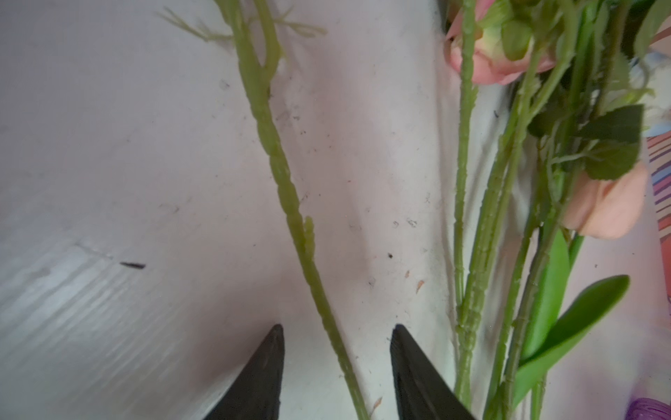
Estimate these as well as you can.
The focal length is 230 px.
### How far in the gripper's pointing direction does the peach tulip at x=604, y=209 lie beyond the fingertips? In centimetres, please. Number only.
5.3

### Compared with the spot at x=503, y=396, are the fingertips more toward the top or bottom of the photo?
top

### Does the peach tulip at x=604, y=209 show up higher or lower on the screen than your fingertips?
higher

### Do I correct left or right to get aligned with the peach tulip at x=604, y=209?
right

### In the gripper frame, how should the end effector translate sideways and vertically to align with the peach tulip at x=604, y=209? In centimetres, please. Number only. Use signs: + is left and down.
-15.0, -2.8

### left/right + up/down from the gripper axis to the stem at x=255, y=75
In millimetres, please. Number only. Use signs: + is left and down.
+30, -89

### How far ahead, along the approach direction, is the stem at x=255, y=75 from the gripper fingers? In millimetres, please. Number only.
39

